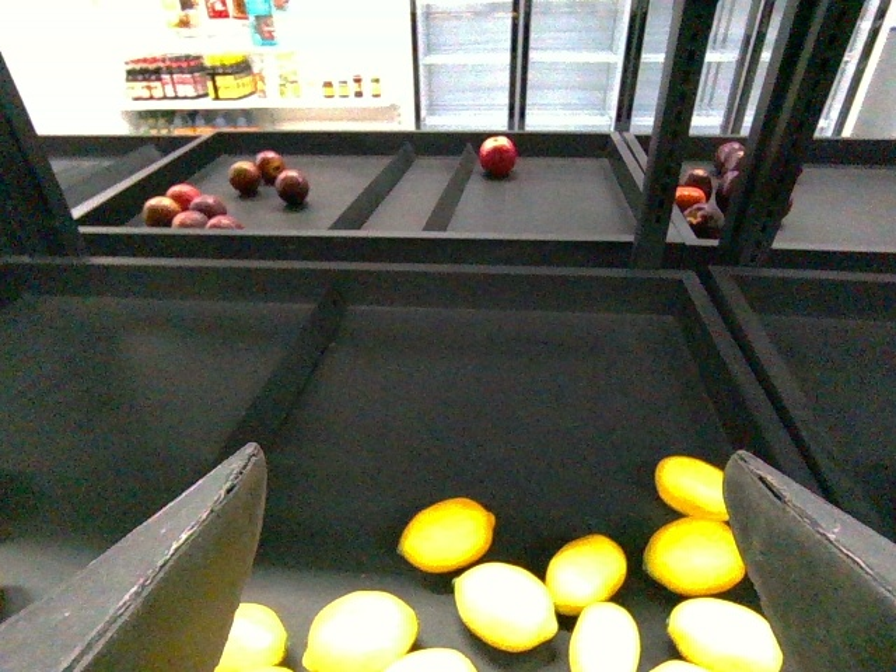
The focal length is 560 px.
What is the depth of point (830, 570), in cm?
7.5
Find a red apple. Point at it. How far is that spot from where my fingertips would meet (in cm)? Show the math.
Where the fingertips would meet: at (492, 468), depth ≈ 10.0 cm
Red apple: at (497, 154), depth ≈ 146.7 cm
Ahead = object depth - fingertip depth = 146.7 - 10.0 = 136.7 cm
Right of the fingertips ≈ 12.1 cm
Down from the fingertips ≈ -51.8 cm
Distance = √(ahead² + right² + down²) = √(136.7² + 12.1² + (-51.8)²) = 146.7 cm
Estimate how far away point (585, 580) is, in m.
0.471
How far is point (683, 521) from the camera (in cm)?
52.5
